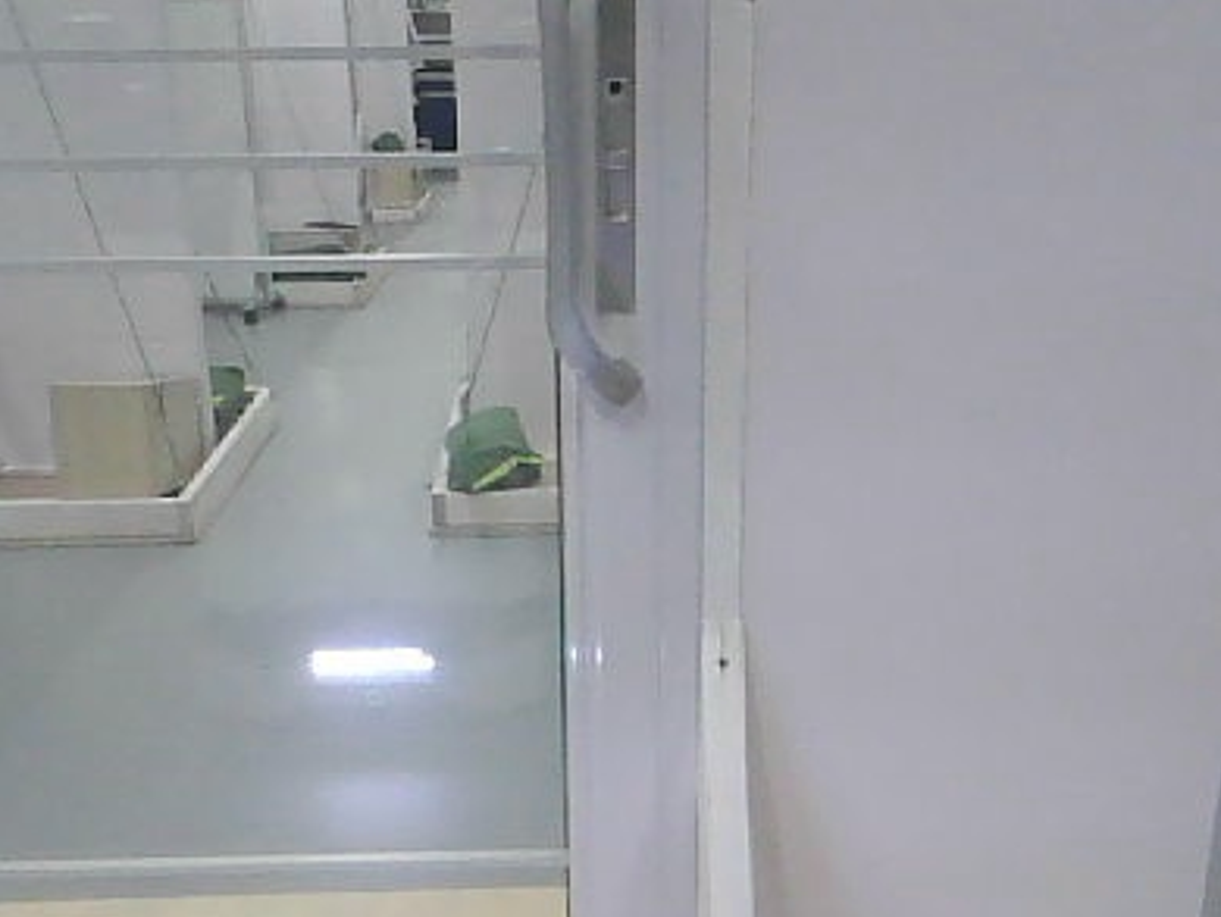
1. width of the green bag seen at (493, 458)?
My estimate is 5.7 cm.
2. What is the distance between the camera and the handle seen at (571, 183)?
About 101.7 cm from the camera.
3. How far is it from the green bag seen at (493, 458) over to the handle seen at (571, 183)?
20.9 cm or so.
